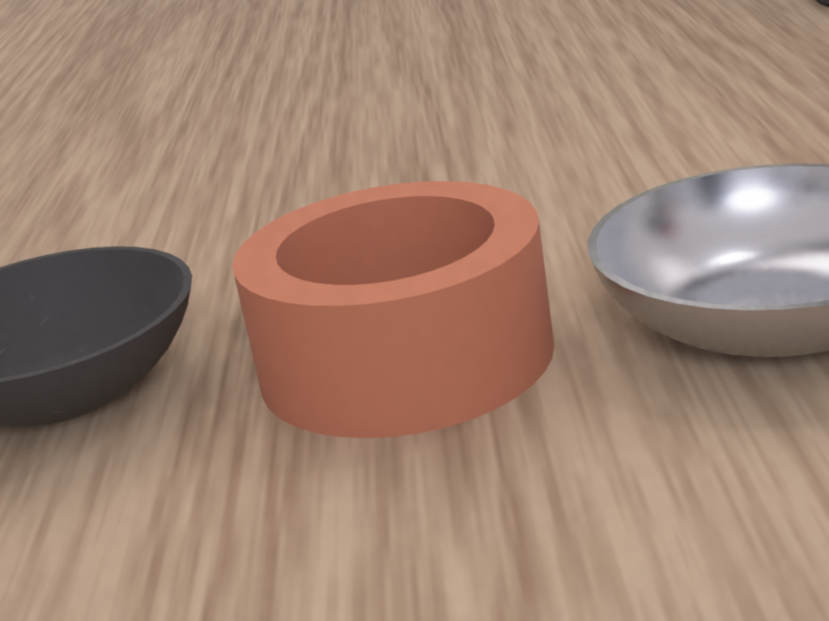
Question: Work out whether the surface at (337,376) or the surface at (318,620) is the more distant one. Answer in a sentence.
Answer: The surface at (337,376) is the farther one.

Question: Is the surface at (109,260) nearer than 40 centimeters to the camera or not? Answer yes or no.
Answer: No

Question: Tell me how far into the scene the surface at (540,325) sits, measured from the camera. Give it in centimetres. A rough figure will do. Tell me briefly.
Answer: Approximately 45 centimeters.

Question: Distance of the surface at (283,50) from the lens? Give it in centimetres. A rough figure will do. Tell me briefly.
Answer: Looks like 94 centimeters.

Question: Can you tell how far the surface at (27,179) is from the camera? Give it in centimetres. A rough figure will do. Tell me briefly.
Answer: About 76 centimeters from the camera.

Question: Depth to the surface at (710,206), please. Give it in centimetres. A rough figure will do. Tell me briefly.
Answer: Looks like 51 centimeters.

Question: Tell me the distance between the surface at (318,620) and the surface at (27,179). Give it in centimetres. A rough figure will do. Tell me briefly.
Answer: 47 centimeters

